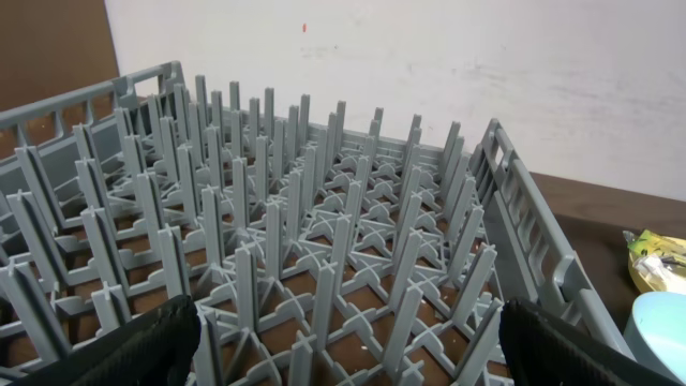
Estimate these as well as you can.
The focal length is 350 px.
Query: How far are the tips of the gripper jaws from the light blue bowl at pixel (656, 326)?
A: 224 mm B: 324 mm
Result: B
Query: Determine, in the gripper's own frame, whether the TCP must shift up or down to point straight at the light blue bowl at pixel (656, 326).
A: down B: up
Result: A
